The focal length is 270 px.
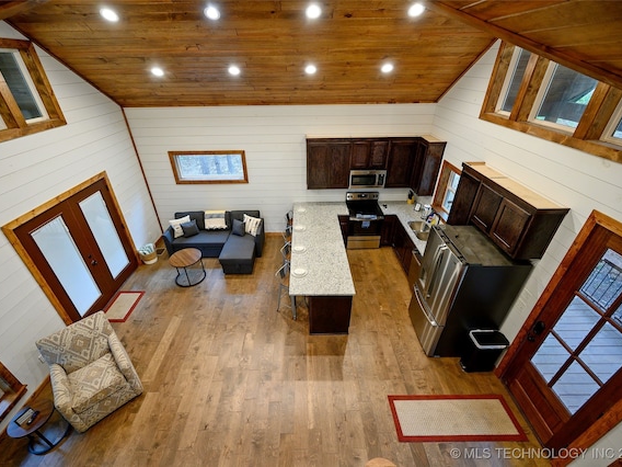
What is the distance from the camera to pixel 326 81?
14.8 ft

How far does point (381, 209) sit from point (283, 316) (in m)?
3.06

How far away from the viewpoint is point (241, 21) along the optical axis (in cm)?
310

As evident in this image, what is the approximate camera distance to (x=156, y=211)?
6.30 metres

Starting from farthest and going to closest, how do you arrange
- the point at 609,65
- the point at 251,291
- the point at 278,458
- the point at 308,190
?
1. the point at 308,190
2. the point at 251,291
3. the point at 278,458
4. the point at 609,65

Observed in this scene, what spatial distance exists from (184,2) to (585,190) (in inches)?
171

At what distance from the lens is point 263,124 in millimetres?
5394

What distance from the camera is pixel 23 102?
11.3 ft

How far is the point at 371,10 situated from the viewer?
304 cm

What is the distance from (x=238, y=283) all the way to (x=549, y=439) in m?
4.67

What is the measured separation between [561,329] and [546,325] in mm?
117

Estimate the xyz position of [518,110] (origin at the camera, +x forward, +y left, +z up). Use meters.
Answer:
(3.28, -2.42, 1.44)

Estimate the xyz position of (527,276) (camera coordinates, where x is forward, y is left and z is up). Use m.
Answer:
(3.12, -2.40, -0.48)

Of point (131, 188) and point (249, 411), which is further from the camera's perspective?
point (131, 188)

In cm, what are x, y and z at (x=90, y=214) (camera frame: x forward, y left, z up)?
(442, 375, 32)

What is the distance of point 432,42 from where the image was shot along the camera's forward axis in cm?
363

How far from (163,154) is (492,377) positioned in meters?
6.87

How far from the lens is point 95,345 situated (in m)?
3.29

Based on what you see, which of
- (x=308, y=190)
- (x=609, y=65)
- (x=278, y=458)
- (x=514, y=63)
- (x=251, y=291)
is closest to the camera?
(x=609, y=65)

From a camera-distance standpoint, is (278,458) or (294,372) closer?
(278,458)

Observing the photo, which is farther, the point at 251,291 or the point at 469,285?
the point at 251,291

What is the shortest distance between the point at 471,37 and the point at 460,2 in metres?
1.80

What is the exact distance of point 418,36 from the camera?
351 cm
